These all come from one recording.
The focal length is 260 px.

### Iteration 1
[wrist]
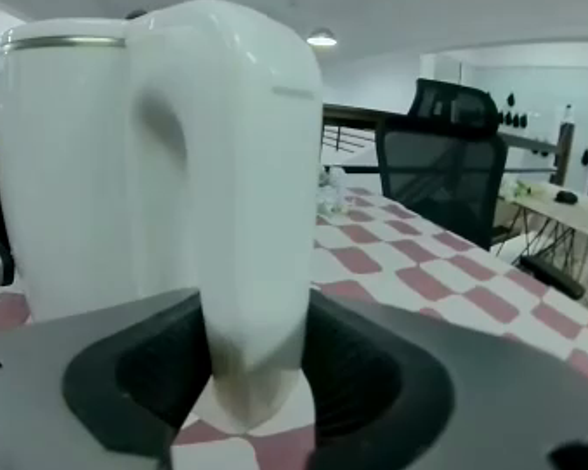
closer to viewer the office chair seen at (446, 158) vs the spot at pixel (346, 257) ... spot at pixel (346, 257)
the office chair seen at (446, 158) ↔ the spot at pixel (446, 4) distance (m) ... 3.532
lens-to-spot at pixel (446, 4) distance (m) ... 2.423

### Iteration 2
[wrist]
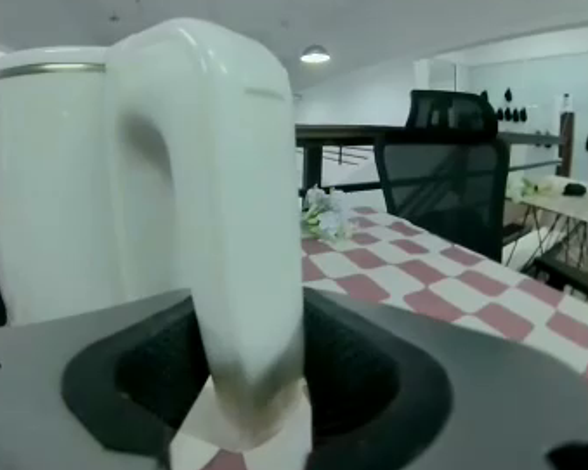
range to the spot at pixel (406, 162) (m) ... 0.789
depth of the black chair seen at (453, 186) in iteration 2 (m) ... 0.802
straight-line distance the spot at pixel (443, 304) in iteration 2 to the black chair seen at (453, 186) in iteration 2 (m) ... 0.563
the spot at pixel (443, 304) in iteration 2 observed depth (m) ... 0.395
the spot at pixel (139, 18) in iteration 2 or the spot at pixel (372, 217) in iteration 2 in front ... spot at pixel (372, 217) in iteration 2
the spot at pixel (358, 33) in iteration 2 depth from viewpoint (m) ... 3.827
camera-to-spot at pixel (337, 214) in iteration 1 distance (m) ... 0.625
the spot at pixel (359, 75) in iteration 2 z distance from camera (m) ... 4.663
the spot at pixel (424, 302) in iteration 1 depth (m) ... 0.363
